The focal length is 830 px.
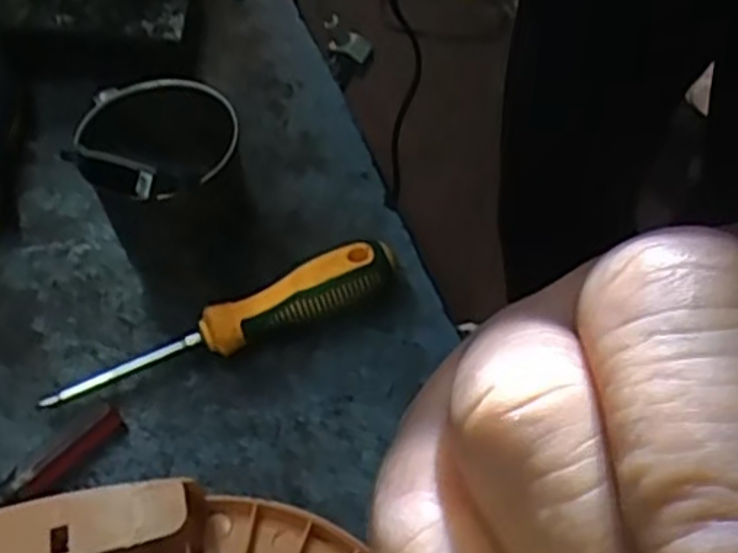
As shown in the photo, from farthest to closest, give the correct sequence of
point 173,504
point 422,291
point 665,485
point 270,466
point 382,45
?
1. point 382,45
2. point 422,291
3. point 270,466
4. point 173,504
5. point 665,485

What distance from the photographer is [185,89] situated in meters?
0.380

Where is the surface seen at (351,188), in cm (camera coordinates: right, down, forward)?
(-0.9, -4.5, 42.0)

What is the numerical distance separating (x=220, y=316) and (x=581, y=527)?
0.269 meters

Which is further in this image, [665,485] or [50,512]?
[50,512]

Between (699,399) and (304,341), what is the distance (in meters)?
0.283

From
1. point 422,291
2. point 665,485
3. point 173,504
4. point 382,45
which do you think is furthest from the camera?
point 382,45

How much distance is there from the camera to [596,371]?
9.5cm

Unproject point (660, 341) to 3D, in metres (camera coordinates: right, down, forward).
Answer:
(0.031, 0.007, 0.089)

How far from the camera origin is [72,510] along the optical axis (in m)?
0.248

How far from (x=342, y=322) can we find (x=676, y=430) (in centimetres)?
28.0

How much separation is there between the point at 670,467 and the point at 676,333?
0.57 inches

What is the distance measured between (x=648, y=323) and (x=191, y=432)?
28.1cm

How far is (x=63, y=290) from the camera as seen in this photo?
38.4 cm

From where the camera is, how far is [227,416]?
1.142ft

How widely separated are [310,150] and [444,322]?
0.125 meters

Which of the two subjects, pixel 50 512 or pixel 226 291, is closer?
pixel 50 512

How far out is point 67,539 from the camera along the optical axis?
0.242 m

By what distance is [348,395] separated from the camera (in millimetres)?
352

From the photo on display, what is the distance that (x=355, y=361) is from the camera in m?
0.360

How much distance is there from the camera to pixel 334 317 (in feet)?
1.176

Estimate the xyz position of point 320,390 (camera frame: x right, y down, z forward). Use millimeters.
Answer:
(-20, 49, 352)

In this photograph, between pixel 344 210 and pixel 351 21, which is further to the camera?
pixel 351 21
